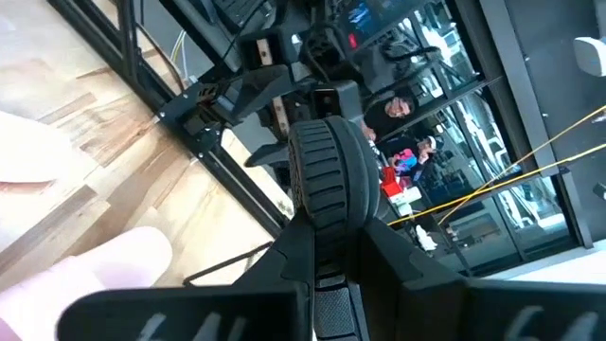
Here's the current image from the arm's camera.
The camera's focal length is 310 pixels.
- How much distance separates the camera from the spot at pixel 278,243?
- About 77mm from the camera.
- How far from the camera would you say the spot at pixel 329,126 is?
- Close to 105mm.
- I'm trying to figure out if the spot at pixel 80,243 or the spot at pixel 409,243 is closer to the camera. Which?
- Pretty sure it's the spot at pixel 409,243.
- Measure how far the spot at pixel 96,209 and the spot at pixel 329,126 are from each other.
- Around 447mm.
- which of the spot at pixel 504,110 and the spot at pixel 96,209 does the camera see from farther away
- It's the spot at pixel 504,110.
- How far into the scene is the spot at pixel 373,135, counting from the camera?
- Roughly 3226mm.
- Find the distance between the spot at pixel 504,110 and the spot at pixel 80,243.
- Around 4235mm.
